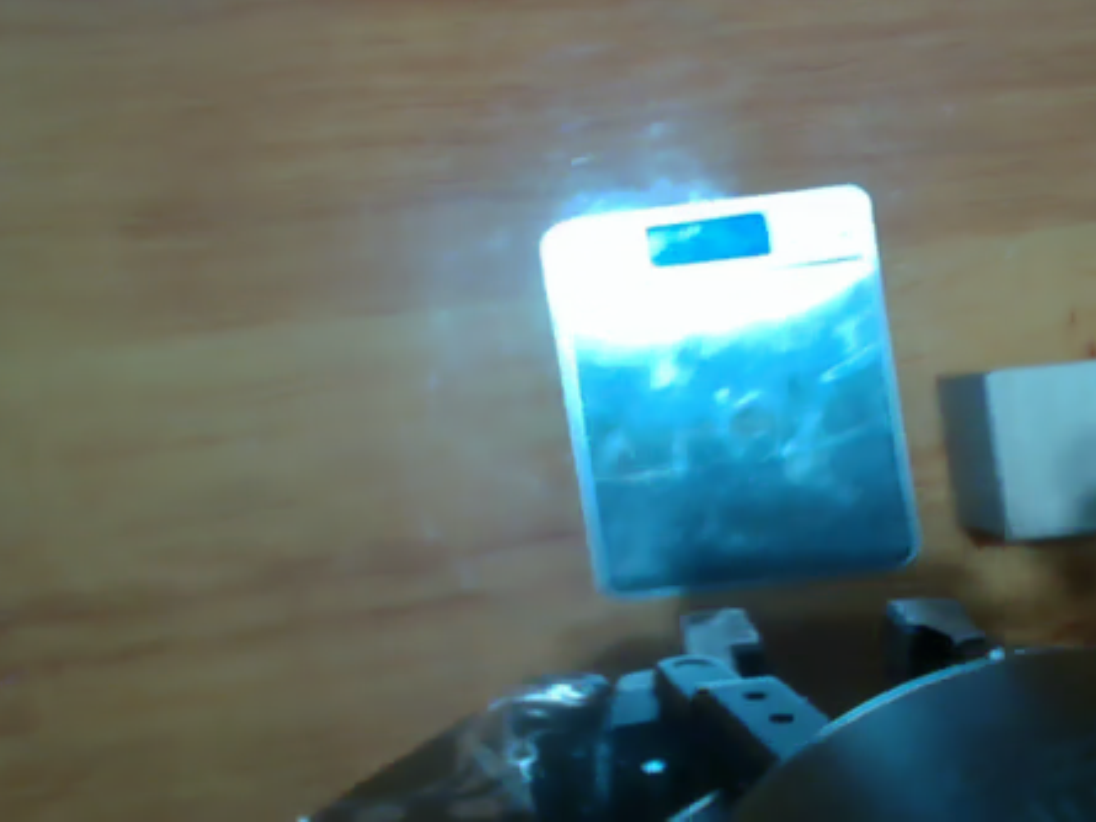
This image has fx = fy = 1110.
> Which is wider when you consider the real objects, the small pale grey cube at column 1057, row 449 or the scale at column 717, row 296?
scale
> To get to the scale at column 717, row 296, must the small pale grey cube at column 1057, row 449 move right or left in the picture?
left
> Looking from the small pale grey cube at column 1057, row 449 in the image, is the scale at column 717, row 296 up or down?
up
